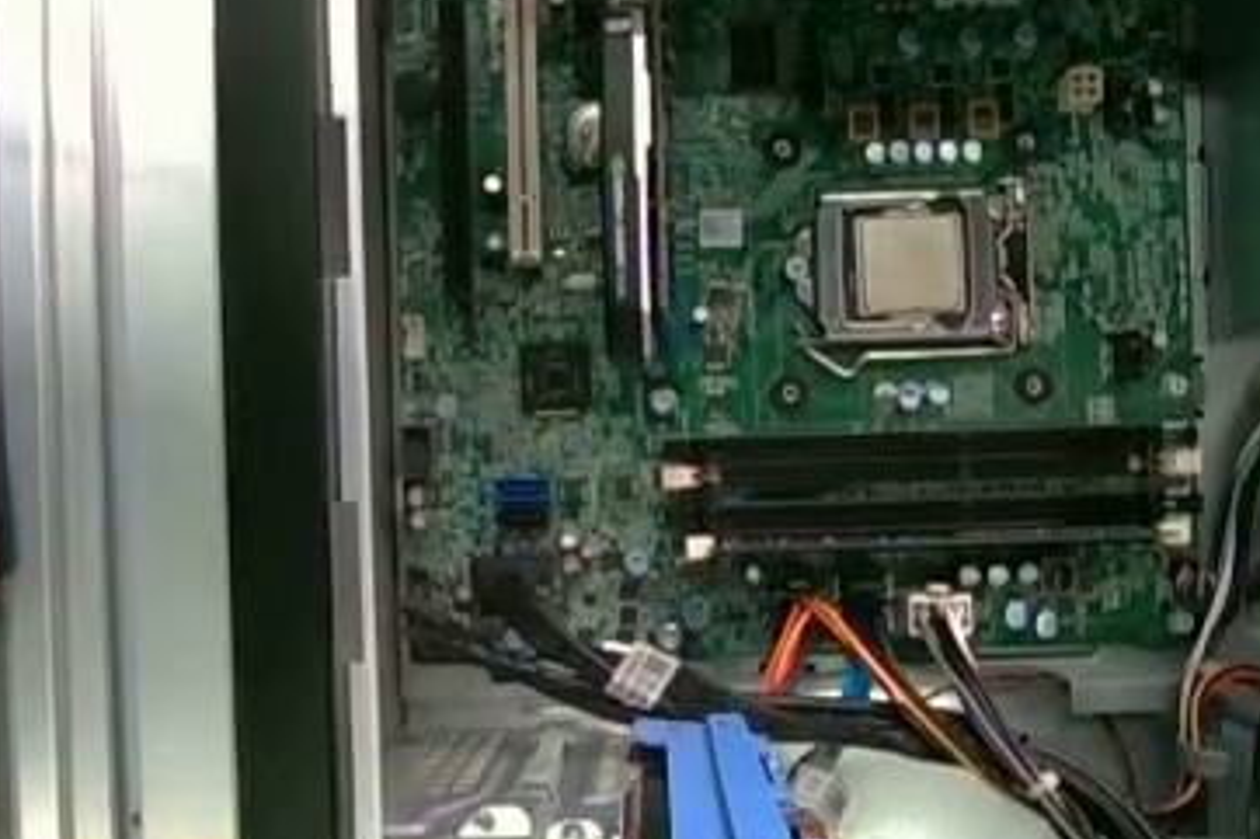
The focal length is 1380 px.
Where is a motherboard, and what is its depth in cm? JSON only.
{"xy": [798, 280], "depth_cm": 42.0}
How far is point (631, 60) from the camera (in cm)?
35.3
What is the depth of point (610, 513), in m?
0.421
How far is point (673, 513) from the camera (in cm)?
41.8
